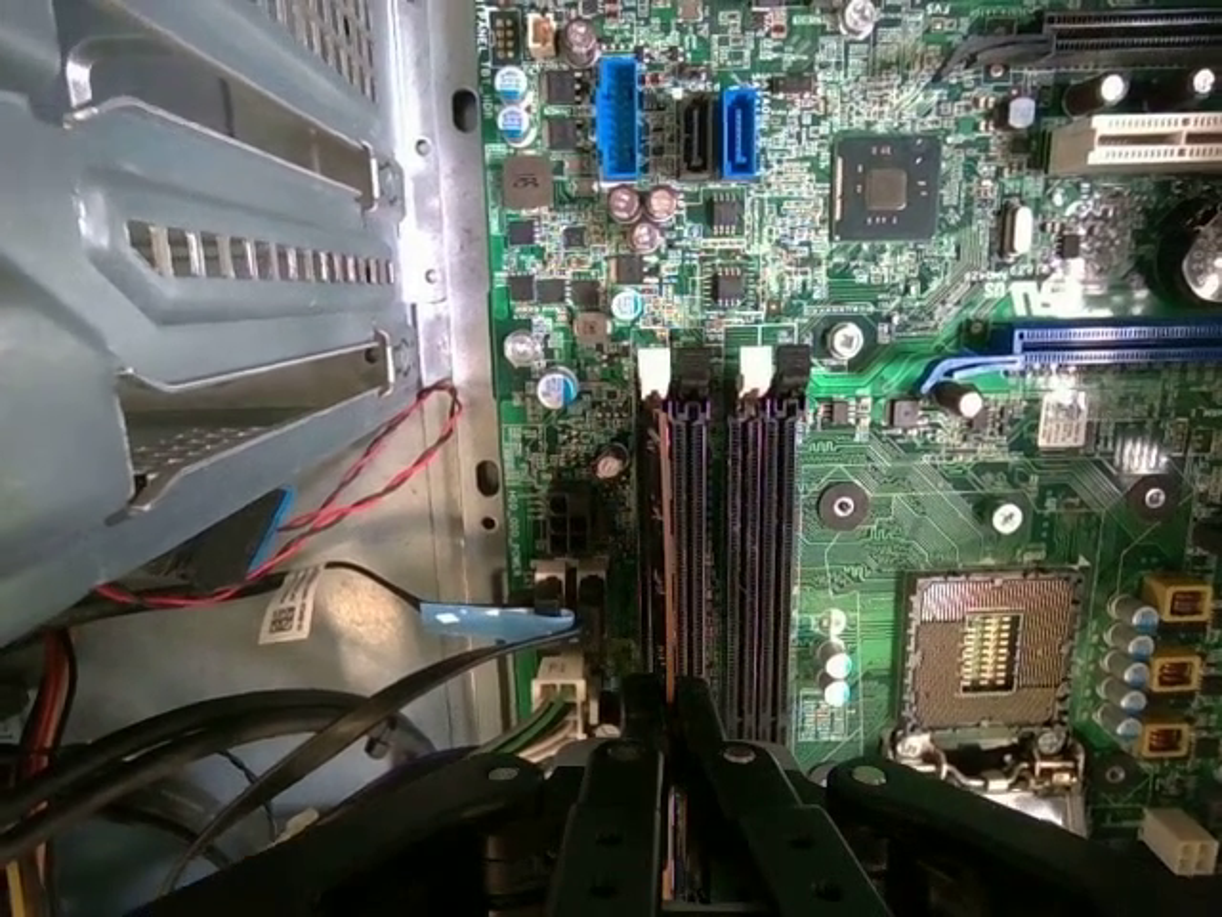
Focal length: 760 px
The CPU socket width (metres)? 0.041 meters.
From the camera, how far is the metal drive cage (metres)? 0.085 meters.
